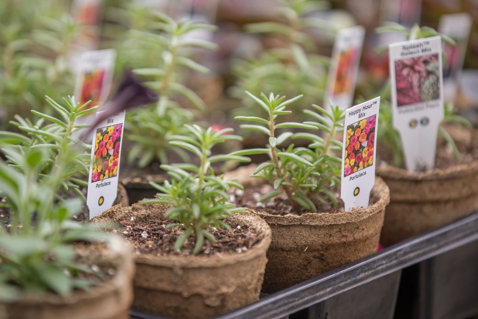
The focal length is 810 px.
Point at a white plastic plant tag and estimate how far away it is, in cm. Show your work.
Position in the image: (417, 98)
Edge pixels: (416, 39), (420, 170)
Size in the image = √((420 - 416)² + (170 - 39)²) = 131 px
Actual size ≈ 10.2 cm
Distance = focal length × actual size / size in the image = 810 × 10.2 / 131 = 63.1 cm
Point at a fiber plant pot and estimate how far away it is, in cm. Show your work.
Position in the image: (317, 237)
Edge pixels: (270, 247), (382, 223)
Size in the image = √((382 - 270)² + (247 - 223)²) = 115 px
Actual size ≈ 7.7 cm
Distance = focal length × actual size / size in the image = 810 × 7.7 / 115 = 54.2 cm
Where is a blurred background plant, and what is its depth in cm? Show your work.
Position in the image: (163, 79)
Edge pixels: (158, 160), (165, 14)
Size in the image = √((165 - 158)² + (160 - 14)²) = 146 px
Actual size ≈ 12.7 cm
Distance = focal length × actual size / size in the image = 810 × 12.7 / 146 = 70.5 cm
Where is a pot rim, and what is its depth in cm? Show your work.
Position in the image: (202, 259)
Edge pixels: (98, 218), (270, 243)
Size in the image = √((270 - 98)² + (243 - 218)²) = 174 px
Actual size ≈ 10.3 cm
Distance = focal length × actual size / size in the image = 810 × 10.3 / 174 = 47.9 cm
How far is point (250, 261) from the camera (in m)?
0.491
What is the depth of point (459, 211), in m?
0.659
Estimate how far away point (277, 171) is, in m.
0.568
